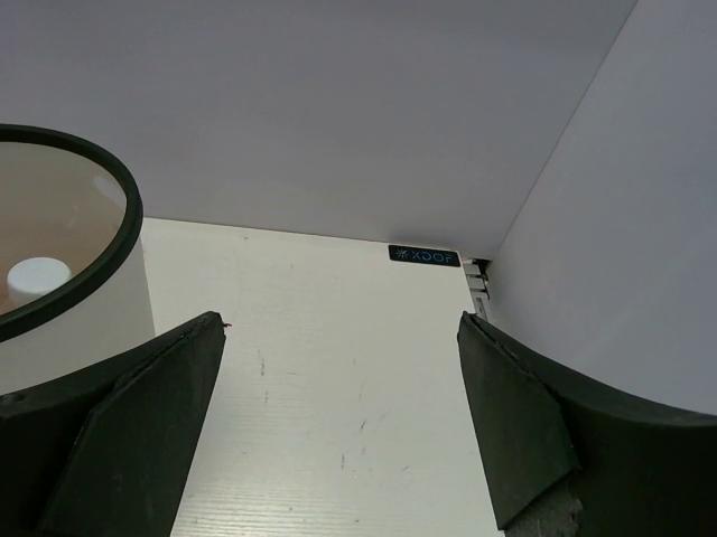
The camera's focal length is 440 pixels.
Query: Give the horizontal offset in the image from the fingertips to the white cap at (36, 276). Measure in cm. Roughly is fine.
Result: left by 18
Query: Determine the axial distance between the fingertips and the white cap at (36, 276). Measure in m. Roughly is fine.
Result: 0.07
